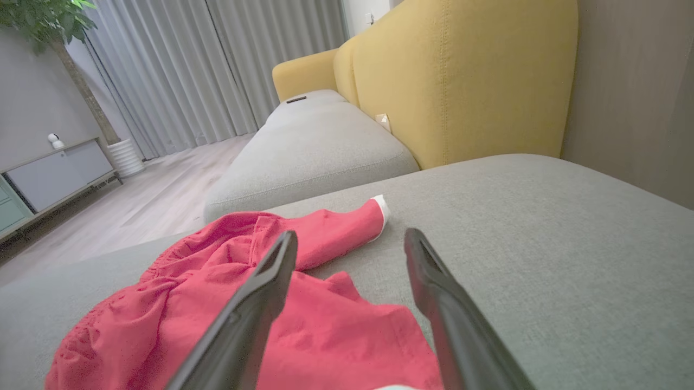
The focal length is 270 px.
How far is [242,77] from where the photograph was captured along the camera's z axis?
326.7 centimetres

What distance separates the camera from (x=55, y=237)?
1710 mm

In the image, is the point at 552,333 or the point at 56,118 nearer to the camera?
the point at 552,333

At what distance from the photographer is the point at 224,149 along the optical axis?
2.967 meters

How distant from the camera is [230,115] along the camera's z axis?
3445 mm

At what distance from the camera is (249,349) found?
0.209 feet

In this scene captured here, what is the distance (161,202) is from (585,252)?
219.3 centimetres

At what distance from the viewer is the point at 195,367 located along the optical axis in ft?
0.184

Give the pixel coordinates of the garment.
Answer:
(190, 303)

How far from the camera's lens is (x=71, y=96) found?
2586 millimetres

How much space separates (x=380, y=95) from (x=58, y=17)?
3243 millimetres

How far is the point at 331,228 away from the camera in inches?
10.64

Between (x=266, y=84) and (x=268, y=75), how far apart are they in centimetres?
10.3

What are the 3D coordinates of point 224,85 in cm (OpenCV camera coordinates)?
(-152.2, -162.8, 327.4)

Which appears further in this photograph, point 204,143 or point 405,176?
point 204,143

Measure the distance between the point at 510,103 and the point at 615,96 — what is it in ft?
0.591

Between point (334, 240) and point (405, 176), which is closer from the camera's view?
point (334, 240)

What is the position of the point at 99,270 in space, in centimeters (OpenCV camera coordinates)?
(-36.3, 7.9, 38.0)
